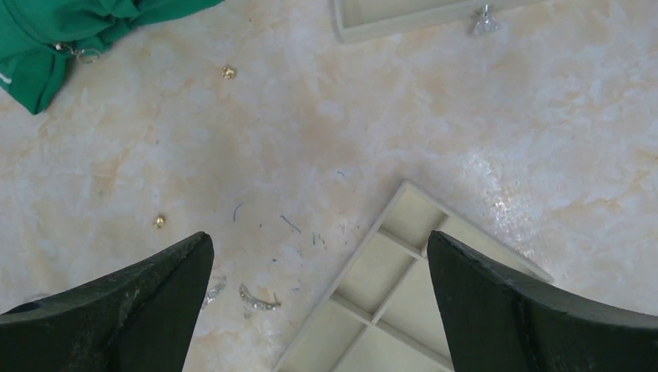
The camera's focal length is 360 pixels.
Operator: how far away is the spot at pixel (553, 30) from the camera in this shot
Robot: The spot at pixel (553, 30) sits about 0.282 m away.
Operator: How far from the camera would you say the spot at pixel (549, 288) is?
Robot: Roughly 0.091 m.
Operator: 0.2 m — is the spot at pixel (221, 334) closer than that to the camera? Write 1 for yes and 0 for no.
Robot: 0
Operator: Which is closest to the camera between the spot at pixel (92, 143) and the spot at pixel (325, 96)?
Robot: Going with the spot at pixel (325, 96).
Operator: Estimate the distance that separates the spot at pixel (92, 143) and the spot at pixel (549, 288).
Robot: Best guess: 0.422 m.
